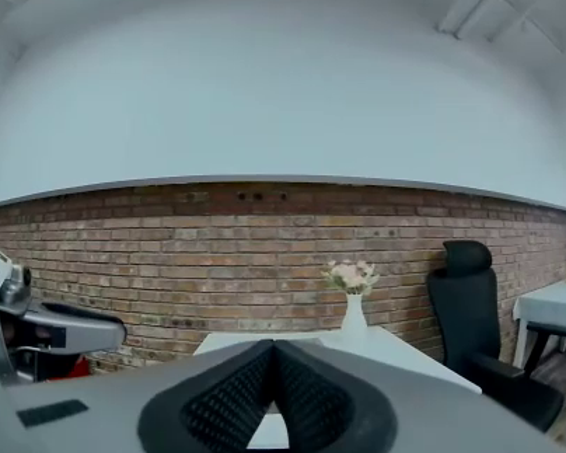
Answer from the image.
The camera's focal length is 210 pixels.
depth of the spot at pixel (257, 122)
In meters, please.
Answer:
about 0.840 meters
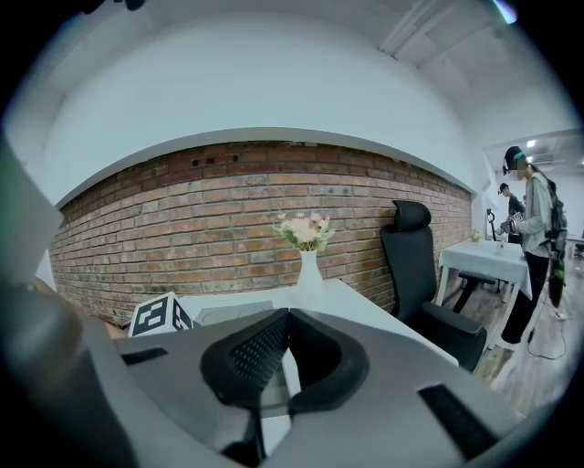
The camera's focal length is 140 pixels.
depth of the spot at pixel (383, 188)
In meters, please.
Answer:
about 0.692 meters
